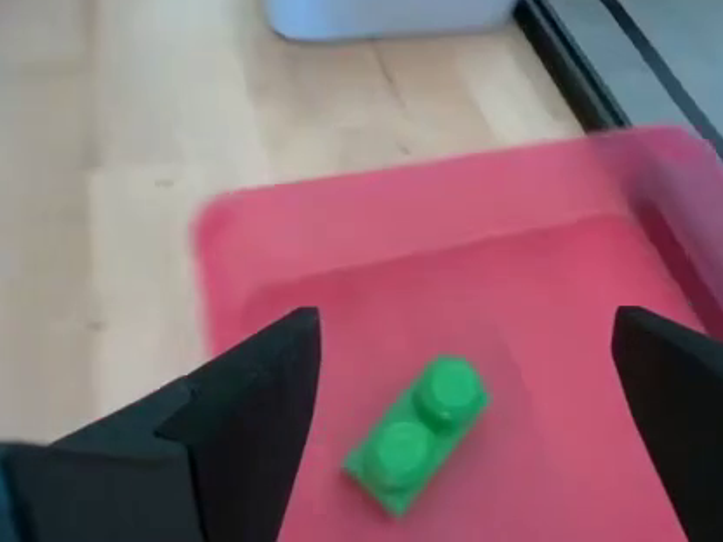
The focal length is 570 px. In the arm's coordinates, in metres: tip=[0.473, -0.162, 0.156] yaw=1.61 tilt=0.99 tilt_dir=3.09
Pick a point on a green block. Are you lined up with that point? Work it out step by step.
Green block: at (416, 436)
Spot straight below the gripper: (397, 468)
Gap right in the image: about 0.006 m
Gap up in the image: about 0.011 m
Image right, in the arm's axes = (cos(yaw), sin(yaw)) = (cos(1.61), sin(1.61)) = (-0.039, 0.999)
Image up, in the arm's axes = (-sin(yaw), cos(yaw)) = (-0.999, -0.039)
Move = gap right * image right + gap up * image up = 0.006 * (-0.039, 0.999) + 0.011 * (-0.999, -0.039) = (-0.011, 0.006) m
New position = tip + move = (0.473, -0.162) + (-0.011, 0.006) = (0.462, -0.156) m
Distance to move = sqrt((-0.011)^2 + 0.006^2) = 0.013 m
Lined up (within 0.02 m)? 0.013 < 0.02, so yes
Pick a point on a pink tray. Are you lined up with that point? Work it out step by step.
Pink tray: at (477, 256)
Spot straight below the gripper: (397, 468)
Gap right in the image: about 0.041 m
Gap up in the image: about 0.111 m
Image right, in the arm's axes = (cos(yaw), sin(yaw)) = (cos(1.61), sin(1.61)) = (-0.039, 0.999)
Image up, in the arm's axes = (-sin(yaw), cos(yaw)) = (-0.999, -0.039)
Move = gap right * image right + gap up * image up = 0.041 * (-0.039, 0.999) + 0.111 * (-0.999, -0.039) = (-0.112, 0.037) m
New position = tip + move = (0.473, -0.162) + (-0.112, 0.037) = (0.361, -0.125) m
Distance to move = sqrt((-0.112)^2 + 0.037^2) = 0.118 m
Lined up (within 0.02 m)? 0.118 >= 0.02, so no
